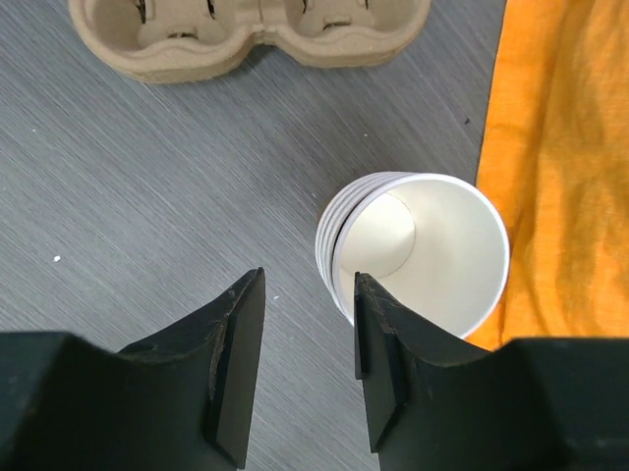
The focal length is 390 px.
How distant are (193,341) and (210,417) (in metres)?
0.01

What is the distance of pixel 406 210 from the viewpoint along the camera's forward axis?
0.934ft

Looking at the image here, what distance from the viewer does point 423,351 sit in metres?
0.07

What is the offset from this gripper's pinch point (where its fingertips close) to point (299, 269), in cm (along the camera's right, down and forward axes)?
(-1.1, 1.1, 17.5)

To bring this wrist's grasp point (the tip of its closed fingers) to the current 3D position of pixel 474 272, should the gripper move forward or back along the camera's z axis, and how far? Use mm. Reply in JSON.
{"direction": "forward", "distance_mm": 57}

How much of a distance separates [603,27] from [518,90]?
7.1cm

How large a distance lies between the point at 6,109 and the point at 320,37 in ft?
0.76

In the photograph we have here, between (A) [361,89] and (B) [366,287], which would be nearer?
(B) [366,287]

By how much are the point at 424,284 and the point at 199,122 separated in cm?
20.3

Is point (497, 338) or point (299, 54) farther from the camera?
point (497, 338)

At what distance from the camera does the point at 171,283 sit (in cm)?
31.1

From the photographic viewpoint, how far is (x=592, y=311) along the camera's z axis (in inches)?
10.89

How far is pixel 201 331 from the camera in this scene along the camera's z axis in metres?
0.09

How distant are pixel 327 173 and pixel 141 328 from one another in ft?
0.65

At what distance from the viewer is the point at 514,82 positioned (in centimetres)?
31.4

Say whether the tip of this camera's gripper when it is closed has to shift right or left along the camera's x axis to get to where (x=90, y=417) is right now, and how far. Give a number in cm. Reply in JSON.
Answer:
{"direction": "left", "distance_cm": 2.1}

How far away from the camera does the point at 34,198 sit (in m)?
0.29

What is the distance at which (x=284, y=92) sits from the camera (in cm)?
29.7

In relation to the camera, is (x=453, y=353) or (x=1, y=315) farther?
(x=1, y=315)

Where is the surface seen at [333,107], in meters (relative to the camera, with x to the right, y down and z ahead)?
(0.014, -0.101, 0.305)

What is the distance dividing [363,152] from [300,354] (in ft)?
0.60

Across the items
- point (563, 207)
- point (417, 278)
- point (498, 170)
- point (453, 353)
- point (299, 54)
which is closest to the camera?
point (453, 353)

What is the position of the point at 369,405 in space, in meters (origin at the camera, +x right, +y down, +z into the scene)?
(0.015, 0.049, 0.110)

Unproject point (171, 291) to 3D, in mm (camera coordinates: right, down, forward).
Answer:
(-118, 46, 313)

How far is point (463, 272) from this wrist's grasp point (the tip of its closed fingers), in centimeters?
10.9

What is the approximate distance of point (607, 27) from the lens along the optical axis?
0.24 m

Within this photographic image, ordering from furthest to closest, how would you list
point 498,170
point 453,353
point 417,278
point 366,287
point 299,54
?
point 498,170, point 417,278, point 299,54, point 366,287, point 453,353
